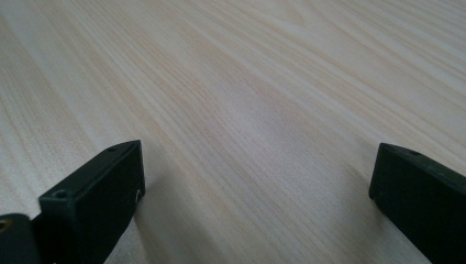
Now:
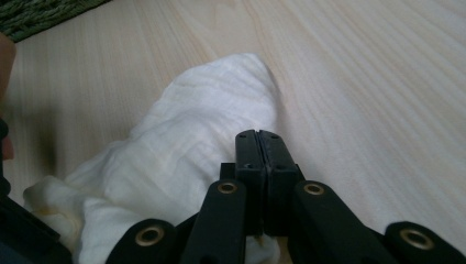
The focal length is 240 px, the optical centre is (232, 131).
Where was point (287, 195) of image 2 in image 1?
on the gripper
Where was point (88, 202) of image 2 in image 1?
out of view
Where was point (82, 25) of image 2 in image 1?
out of view
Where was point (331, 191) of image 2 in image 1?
on the gripper
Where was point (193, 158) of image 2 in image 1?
out of view
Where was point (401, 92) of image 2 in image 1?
out of view
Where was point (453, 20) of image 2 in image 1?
out of view
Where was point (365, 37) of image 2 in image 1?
out of view
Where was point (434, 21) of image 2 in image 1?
out of view
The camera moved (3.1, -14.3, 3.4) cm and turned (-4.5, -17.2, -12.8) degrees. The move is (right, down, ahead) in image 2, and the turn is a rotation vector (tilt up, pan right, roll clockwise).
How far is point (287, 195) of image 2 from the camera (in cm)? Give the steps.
In image 1: it moves with the camera, so can't triangulate
Estimated depth: about 7.3 cm
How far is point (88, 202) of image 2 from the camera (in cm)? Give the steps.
In image 1: out of view, so can't triangulate
Estimated depth: about 8.6 cm
